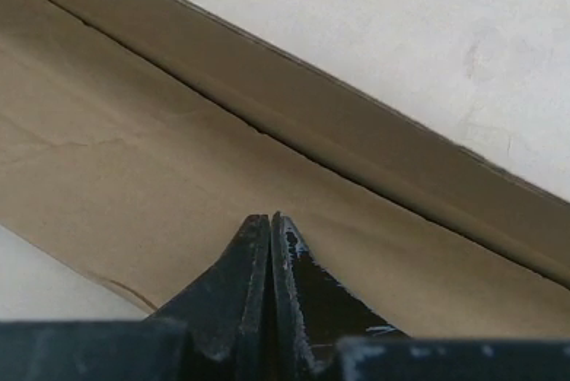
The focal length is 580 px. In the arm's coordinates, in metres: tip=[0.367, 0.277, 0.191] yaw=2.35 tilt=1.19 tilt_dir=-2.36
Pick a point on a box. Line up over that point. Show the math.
Box: pixel (98, 114)
Where the gripper would land: (278, 290)
Error right in the picture: about -0.046 m
Error up in the picture: about 0.030 m
Picture right, in the arm's axes = (cos(yaw), sin(yaw)) = (cos(2.35), sin(2.35)) = (-0.703, 0.711)
Picture up, in the arm's axes = (-sin(yaw), cos(yaw)) = (-0.711, -0.703)
Move = error right * picture right + error up * picture up = -0.046 * (-0.703, 0.711) + 0.030 * (-0.711, -0.703) = (0.011, -0.054) m
Target = tip + move = (0.367, 0.277) + (0.011, -0.054) = (0.378, 0.223) m
Distance to move = sqrt(0.011^2 + (-0.054)^2) = 0.055 m
Already lined up (within 0.02 m)? 0.055 >= 0.02, so no
